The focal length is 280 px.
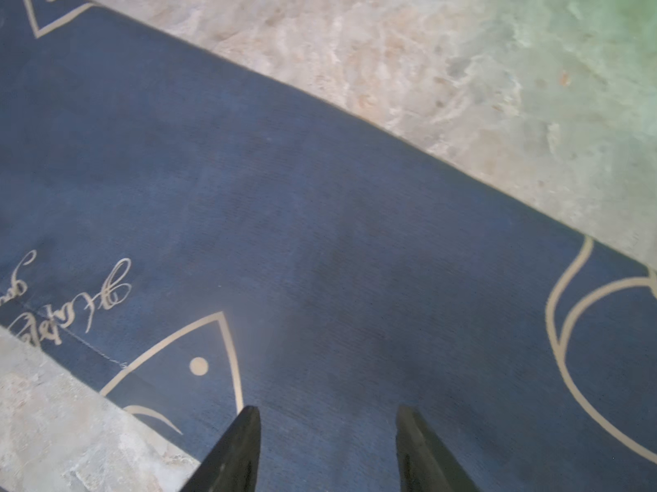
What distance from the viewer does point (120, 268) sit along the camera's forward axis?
20.3 cm

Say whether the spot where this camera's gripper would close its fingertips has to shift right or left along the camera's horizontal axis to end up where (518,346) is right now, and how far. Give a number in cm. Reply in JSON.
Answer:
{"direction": "right", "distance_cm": 12.2}

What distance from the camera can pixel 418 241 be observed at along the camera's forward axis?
191mm

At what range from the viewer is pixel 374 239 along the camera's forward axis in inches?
7.59

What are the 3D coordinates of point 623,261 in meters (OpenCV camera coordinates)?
(0.192, 0.009, 0.178)

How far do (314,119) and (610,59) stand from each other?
0.704 feet

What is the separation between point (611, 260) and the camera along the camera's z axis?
0.587 ft

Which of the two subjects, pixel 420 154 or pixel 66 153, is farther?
pixel 66 153

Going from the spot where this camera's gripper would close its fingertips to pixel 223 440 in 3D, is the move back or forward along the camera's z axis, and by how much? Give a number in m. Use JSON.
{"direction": "back", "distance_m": 0.021}

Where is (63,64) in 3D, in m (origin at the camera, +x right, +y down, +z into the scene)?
(-0.223, -0.143, 0.239)

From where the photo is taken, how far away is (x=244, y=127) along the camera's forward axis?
0.703ft

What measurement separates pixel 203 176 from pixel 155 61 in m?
0.107

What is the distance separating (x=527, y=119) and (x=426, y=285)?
0.439 ft

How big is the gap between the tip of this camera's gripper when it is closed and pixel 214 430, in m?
0.135

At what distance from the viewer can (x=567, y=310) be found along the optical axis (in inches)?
6.95

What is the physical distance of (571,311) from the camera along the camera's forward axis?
0.578 feet

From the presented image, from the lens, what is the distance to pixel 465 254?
0.188 meters

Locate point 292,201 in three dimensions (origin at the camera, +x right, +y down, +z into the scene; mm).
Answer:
(-26, -29, 200)

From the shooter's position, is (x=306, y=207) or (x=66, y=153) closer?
(x=306, y=207)

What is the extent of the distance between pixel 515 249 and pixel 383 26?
18.6 centimetres

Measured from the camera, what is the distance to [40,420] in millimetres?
198

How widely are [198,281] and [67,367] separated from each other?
116 mm

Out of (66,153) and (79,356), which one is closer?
(79,356)

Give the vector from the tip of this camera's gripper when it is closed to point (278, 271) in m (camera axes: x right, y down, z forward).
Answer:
(-0.036, -0.037, 0.098)

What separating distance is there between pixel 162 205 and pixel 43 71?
6.49 inches
